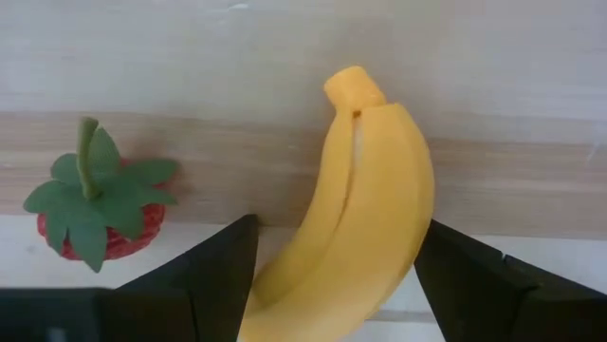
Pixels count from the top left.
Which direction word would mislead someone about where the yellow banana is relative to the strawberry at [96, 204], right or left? Left
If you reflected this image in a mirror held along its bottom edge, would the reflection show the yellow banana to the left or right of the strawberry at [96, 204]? Right
